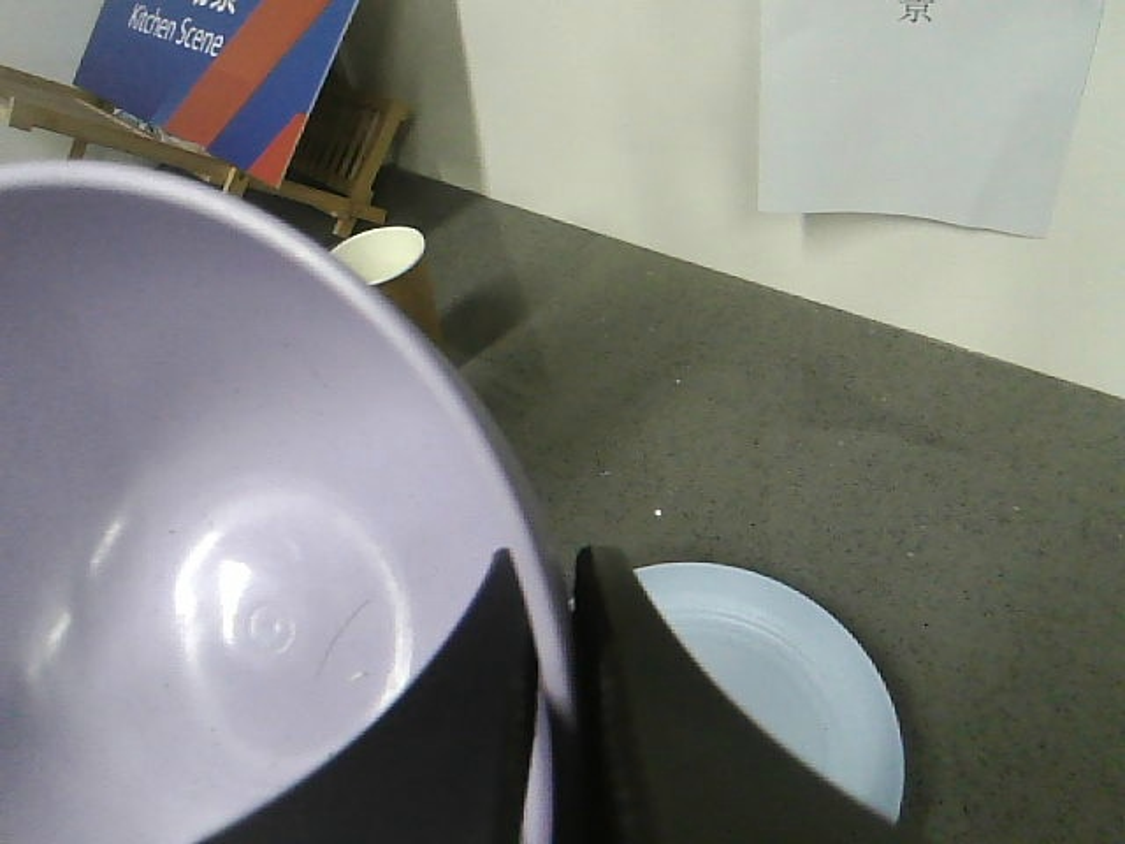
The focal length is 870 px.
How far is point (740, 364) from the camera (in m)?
0.737
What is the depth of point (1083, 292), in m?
0.612
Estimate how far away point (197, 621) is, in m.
0.164
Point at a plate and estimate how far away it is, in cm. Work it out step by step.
Location: (770, 646)
Opposite edges: (671, 563), (904, 764)
Apparent span = √((904 − 671)² + (764 − 563)²) = 308 px
Real span ≈ 17.1 cm
Depth = focal length × real span ÷ apparent span = 870 × 17.1 ÷ 308 = 48.3 cm
